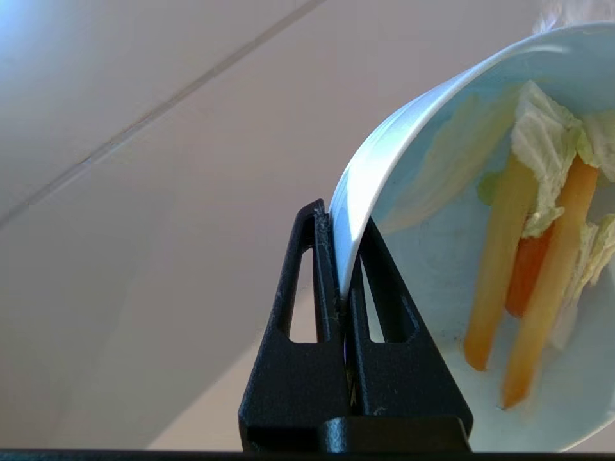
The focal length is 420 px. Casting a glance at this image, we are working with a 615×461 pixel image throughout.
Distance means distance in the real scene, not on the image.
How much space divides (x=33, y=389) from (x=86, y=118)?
0.231m

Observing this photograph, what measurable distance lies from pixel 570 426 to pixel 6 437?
13.93 inches

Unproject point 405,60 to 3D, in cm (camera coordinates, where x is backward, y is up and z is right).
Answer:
(-37.6, 15.2, 8.7)

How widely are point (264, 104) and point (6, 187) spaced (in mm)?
236

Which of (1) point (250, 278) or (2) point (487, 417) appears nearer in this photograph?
(2) point (487, 417)

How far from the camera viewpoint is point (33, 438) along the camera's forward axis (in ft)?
0.954

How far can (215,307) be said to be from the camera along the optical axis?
31.6cm

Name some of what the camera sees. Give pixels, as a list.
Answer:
- dish (443, 269)
- scraps (546, 211)

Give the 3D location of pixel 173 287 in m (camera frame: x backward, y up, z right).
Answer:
(-0.322, -0.044, -0.104)

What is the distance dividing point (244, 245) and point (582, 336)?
228 mm

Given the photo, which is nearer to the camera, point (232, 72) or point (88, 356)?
point (88, 356)

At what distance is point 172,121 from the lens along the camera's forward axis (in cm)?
36.6

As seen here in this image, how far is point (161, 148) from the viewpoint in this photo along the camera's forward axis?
0.358m

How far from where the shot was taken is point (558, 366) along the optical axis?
178mm

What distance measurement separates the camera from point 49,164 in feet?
1.174

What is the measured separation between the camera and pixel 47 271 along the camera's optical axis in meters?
0.329

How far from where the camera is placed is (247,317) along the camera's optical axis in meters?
0.314
